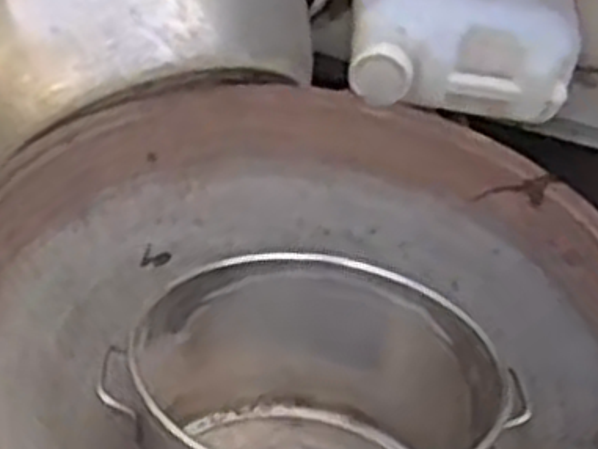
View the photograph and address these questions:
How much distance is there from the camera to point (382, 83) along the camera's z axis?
1.684 metres

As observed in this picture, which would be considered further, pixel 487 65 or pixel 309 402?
pixel 487 65

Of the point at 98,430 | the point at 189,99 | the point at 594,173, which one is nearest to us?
the point at 98,430

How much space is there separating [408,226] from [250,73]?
303 millimetres

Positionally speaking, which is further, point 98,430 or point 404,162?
point 404,162

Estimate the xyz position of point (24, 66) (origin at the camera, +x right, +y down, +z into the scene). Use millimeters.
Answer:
(-357, -205, 1532)

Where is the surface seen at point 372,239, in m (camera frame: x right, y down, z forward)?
(0.104, 0.021, 1.622)

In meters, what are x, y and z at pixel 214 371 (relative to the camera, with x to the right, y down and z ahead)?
(-0.109, 0.189, 1.485)

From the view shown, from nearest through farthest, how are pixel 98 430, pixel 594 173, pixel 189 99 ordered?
pixel 98 430
pixel 189 99
pixel 594 173

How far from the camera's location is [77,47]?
151.4cm

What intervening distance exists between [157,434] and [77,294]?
358 mm

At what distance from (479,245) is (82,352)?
0.552 meters

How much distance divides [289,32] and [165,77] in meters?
0.218

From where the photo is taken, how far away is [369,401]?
1.495 m

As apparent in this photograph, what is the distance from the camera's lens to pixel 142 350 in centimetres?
124.9

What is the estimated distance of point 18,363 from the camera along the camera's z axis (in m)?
1.370

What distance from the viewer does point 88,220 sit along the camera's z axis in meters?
1.500

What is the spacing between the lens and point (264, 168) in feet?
5.284

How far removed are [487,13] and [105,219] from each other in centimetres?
64.4

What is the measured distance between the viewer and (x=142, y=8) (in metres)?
1.500

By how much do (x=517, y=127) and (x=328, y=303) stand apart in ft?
2.042

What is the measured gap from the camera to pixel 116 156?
60.45 inches
